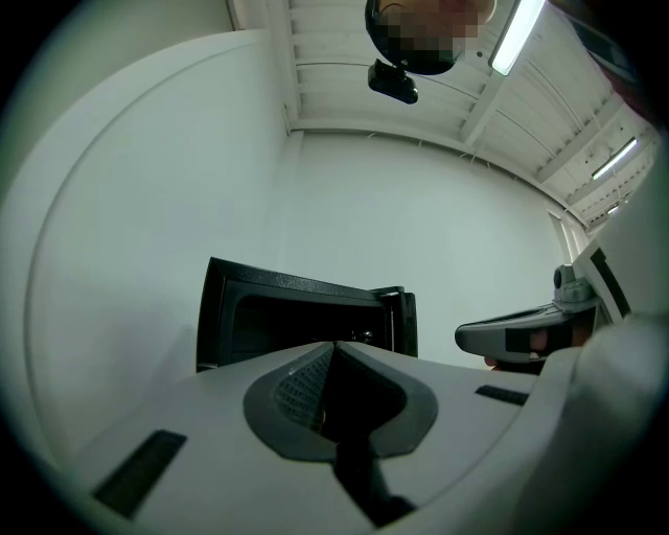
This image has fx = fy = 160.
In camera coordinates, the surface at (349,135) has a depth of 150.4 centimetres.
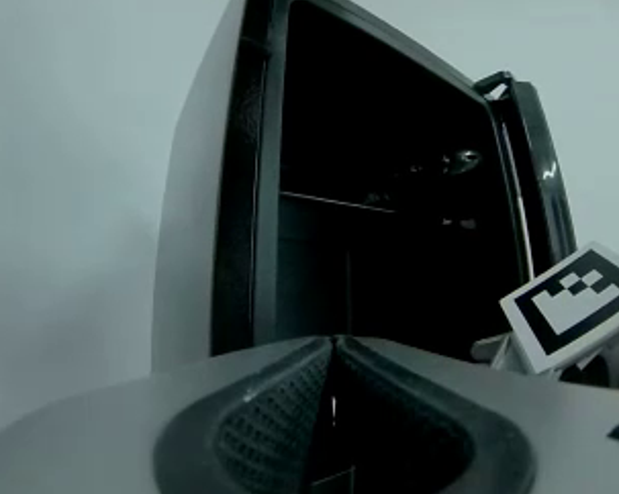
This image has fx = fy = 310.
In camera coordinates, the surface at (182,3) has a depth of 60.3 centimetres.
